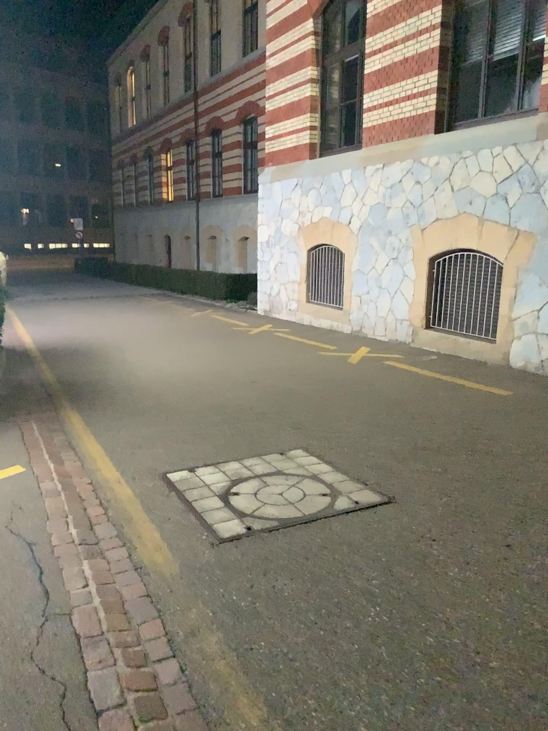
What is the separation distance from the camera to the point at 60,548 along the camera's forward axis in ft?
9.87

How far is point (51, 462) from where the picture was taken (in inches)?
166

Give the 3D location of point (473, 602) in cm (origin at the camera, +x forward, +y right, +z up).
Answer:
(257, 85, -103)

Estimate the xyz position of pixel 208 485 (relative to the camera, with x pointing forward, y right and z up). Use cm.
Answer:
(382, -40, -80)

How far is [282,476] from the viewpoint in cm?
394

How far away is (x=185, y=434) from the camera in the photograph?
477cm

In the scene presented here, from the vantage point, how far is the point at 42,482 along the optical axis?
3846 millimetres

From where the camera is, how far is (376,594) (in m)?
2.65

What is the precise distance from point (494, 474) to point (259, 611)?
6.85ft

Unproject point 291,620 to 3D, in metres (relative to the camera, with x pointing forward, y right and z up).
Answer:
(2.48, 0.07, -1.06)

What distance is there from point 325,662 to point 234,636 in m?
0.37

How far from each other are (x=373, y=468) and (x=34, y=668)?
96.9 inches

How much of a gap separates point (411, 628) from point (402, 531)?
2.69 feet

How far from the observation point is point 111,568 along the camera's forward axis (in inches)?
112

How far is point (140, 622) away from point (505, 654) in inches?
55.3

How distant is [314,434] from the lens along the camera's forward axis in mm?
4754

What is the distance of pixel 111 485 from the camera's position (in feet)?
12.7
